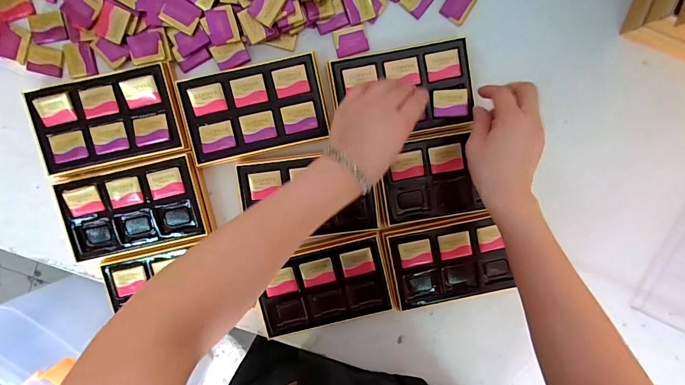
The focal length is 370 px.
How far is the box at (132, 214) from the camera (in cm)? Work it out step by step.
Edge pixels: (63, 222), (202, 190)
True size ≈ 17.7 cm
Size in the image = √((202 - 63)² + (222 - 190)²) = 143 px
Depth = focal length · true size / size in the image = 370 · 17.7 / 143 = 45.8 cm
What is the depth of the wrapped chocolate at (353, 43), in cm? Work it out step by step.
Edge pixels: (334, 44), (366, 36)
True size ≈ 4.1 cm
Size in the image = √((366 - 334)² + (44 - 36)²) = 33 px
Depth = focal length · true size / size in the image = 370 · 4.1 / 33 = 46.0 cm
